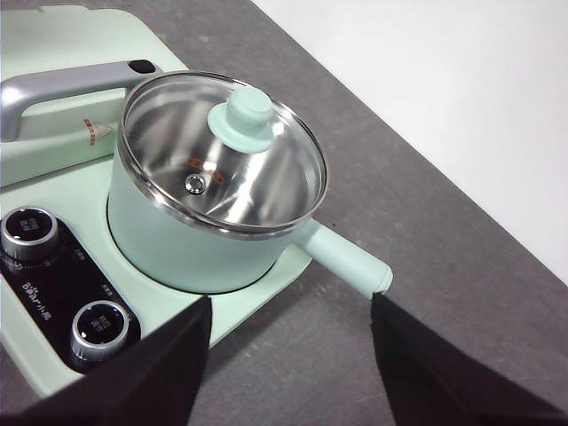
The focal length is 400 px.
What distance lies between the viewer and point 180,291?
0.309 meters

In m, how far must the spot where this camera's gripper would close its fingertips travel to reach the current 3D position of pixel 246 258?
0.165

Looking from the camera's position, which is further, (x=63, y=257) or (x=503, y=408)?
(x=63, y=257)

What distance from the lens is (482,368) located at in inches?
3.15

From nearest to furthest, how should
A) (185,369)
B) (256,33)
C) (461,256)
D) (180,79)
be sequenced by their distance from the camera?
(185,369), (180,79), (461,256), (256,33)

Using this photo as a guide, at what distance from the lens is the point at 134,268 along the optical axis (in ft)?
1.003

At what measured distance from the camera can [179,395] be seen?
3.77 inches

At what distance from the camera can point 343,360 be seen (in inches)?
15.64

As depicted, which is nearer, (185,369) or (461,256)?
(185,369)

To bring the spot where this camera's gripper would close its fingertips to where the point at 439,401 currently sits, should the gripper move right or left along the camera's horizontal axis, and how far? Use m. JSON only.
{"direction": "right", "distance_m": 0.028}

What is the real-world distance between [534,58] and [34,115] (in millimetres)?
621

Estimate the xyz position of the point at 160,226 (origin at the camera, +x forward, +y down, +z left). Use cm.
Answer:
(26.3, 1.0, 8.6)

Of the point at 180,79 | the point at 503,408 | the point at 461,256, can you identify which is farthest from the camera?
the point at 461,256

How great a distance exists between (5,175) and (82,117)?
7.1 centimetres

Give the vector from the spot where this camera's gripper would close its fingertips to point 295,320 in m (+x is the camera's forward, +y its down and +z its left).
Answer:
(0.279, 0.080, -0.003)

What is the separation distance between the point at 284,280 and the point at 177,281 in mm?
98

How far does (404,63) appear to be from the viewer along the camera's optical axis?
68.9cm

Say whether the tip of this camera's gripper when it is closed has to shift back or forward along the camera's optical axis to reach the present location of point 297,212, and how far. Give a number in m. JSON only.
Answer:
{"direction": "forward", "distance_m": 0.182}

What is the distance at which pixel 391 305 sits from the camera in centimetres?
11.3

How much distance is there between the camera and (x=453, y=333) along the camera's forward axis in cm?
48.2

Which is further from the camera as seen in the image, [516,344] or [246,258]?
[516,344]

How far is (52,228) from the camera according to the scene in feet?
0.905

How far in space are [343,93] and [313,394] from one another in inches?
21.41

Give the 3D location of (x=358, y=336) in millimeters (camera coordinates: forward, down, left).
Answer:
(423, 132, -72)

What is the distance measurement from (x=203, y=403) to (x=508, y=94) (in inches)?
23.30

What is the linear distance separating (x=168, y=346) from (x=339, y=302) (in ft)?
1.202

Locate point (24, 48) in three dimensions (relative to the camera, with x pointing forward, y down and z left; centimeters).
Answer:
(34.6, -14.2, 23.1)
